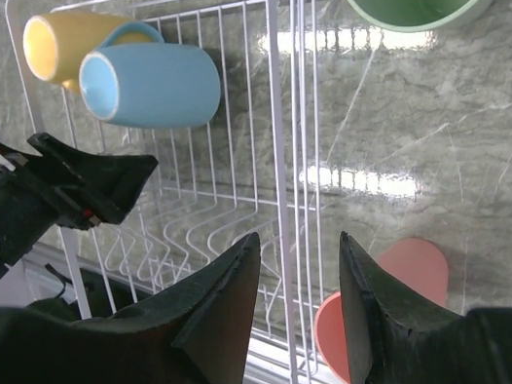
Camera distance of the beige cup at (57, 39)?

about 33.7cm

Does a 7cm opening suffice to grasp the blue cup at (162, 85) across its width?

no

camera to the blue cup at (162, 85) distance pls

about 33.5cm

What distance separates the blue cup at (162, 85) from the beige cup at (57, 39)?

about 10.4cm

